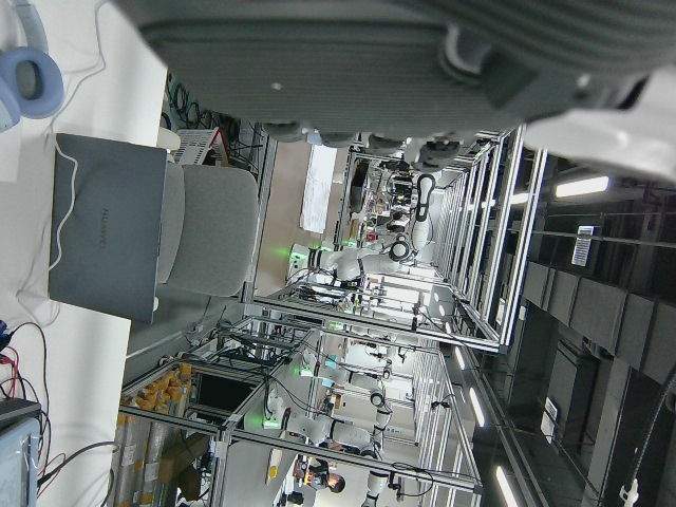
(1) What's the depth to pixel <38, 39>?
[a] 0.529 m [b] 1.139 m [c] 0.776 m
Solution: [c]
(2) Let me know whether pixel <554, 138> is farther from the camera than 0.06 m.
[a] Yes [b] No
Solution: [a]
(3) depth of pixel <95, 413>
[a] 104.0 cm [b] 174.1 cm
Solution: [a]
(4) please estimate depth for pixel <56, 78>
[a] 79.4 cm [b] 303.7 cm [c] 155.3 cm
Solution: [a]
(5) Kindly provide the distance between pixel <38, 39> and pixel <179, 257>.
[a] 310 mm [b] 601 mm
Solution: [b]
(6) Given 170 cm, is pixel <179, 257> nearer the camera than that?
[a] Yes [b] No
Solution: [a]
